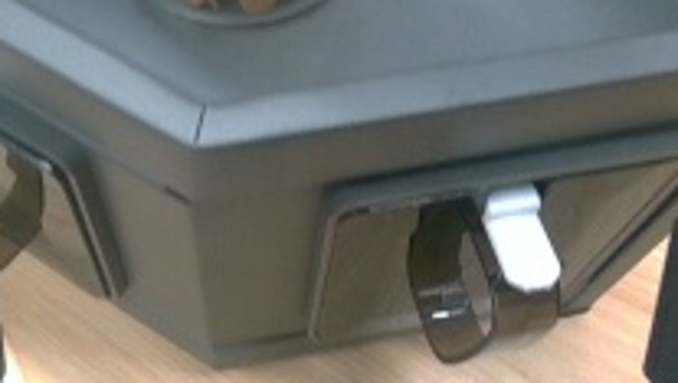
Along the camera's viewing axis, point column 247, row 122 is 0.116 m out.
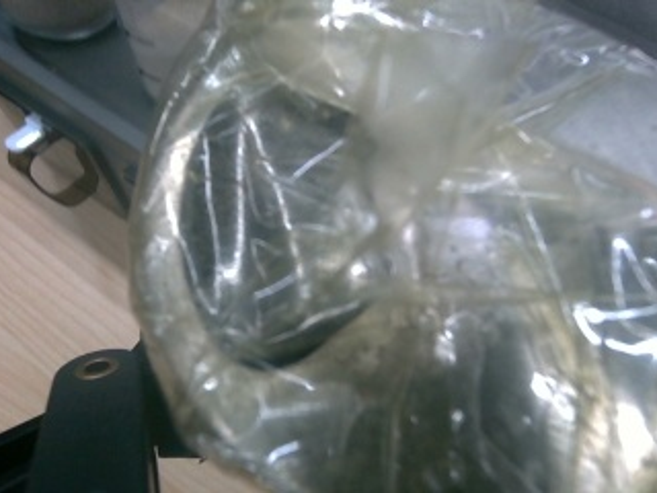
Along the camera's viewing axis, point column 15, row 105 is 0.238 m out.
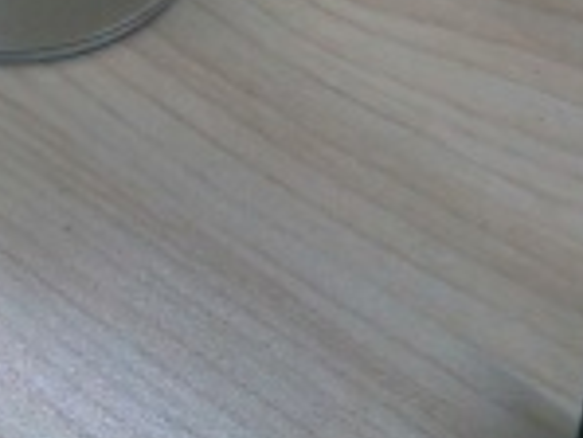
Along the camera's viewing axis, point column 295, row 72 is 0.118 m out.
